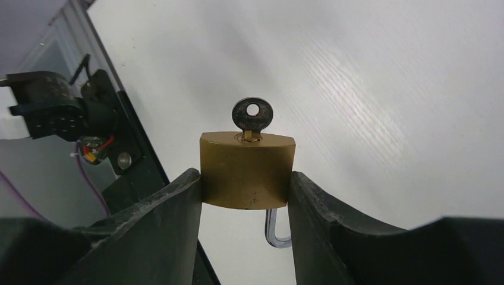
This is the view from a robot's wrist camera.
Would a 3 inches slot accommodate the small brass padlock widthwise?
1: Yes
2: No
-> 1: Yes
Tell me the distance between the camera and the small brass padlock.
1: 4.9 inches
2: 2.8 inches
-> 1: 4.9 inches
